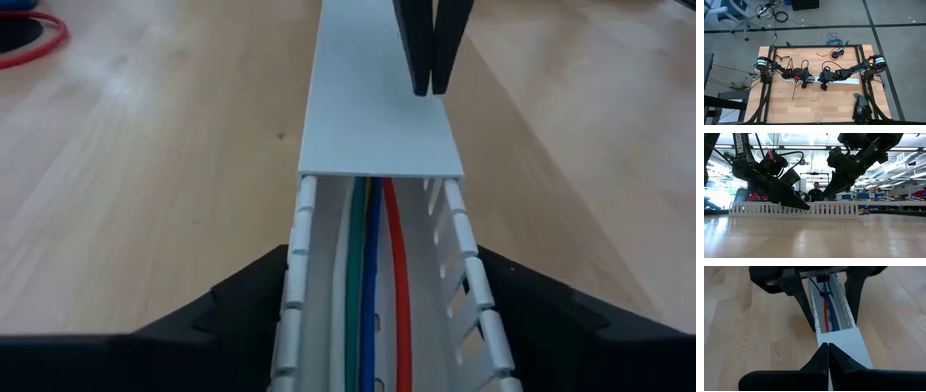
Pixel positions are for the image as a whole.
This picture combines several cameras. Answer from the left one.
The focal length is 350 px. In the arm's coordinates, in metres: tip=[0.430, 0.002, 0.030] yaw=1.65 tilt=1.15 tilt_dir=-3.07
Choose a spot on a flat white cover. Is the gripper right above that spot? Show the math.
Flat white cover: at (375, 109)
Where the gripper would land: (377, 296)
Error right in the image ≈ -0.002 m
Error up in the image ≈ 0.052 m
Image right, in the arm's axes = (cos(yaw), sin(yaw)) = (cos(1.65), sin(1.65)) = (-0.079, 0.997)
Image up, in the arm's axes = (-sin(yaw), cos(yaw)) = (-0.997, -0.079)
Move = error right × image right + error up × image up = -0.002 × (-0.079, 0.997) + 0.052 × (-0.997, -0.079) = (-0.052, -0.006) m
Target = tip + move = (0.430, 0.002) + (-0.052, -0.006) = (0.378, -0.004) m
Distance to move = √((-0.052)² + (-0.006)²) = 0.052 m
Lined up (within 0.02 m)? 0.052 ≥ 0.02, so no
